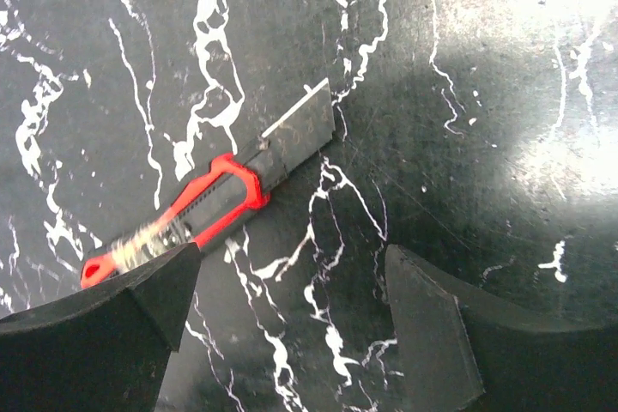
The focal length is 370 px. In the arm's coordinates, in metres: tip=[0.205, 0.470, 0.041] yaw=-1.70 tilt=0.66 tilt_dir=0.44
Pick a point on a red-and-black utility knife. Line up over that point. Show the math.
Red-and-black utility knife: pixel (226, 192)
Where the gripper would land: (307, 236)
Gap right in the picture: about -0.029 m
Gap up in the picture: about 0.021 m
Picture right, in the arm's axes = (cos(yaw), sin(yaw)) = (cos(-1.70), sin(-1.70)) = (-0.129, -0.992)
Picture up, in the arm's axes = (-sin(yaw), cos(yaw)) = (0.992, -0.129)
Move = gap right * picture right + gap up * picture up = -0.029 * (-0.129, -0.992) + 0.021 * (0.992, -0.129) = (0.025, 0.026) m
Target = tip + move = (0.205, 0.470) + (0.025, 0.026) = (0.230, 0.496) m
Distance to move = sqrt(0.025^2 + 0.026^2) = 0.036 m
Lined up before moving (within 0.02 m)? 0.036 >= 0.02, so no
